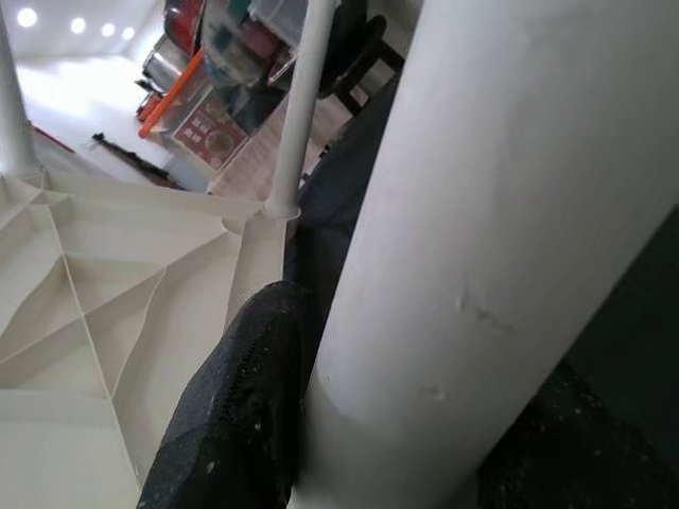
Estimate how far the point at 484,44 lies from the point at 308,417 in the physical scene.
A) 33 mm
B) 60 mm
B)
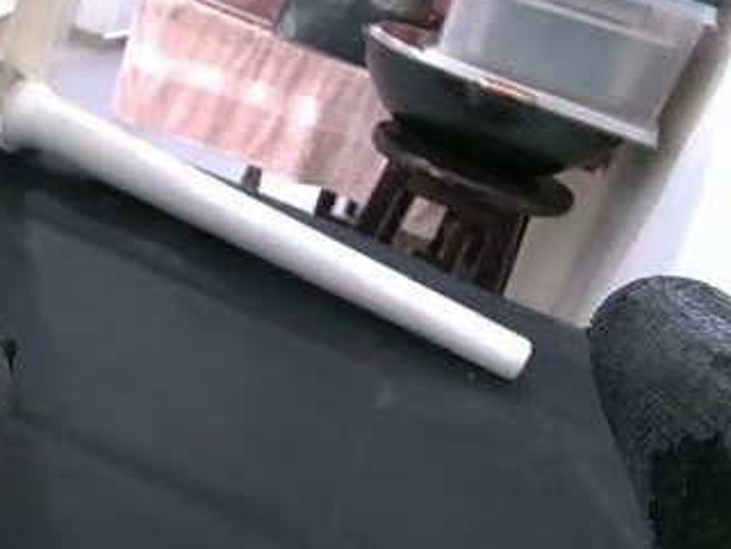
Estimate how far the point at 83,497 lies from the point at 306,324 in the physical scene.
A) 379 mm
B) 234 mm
B)
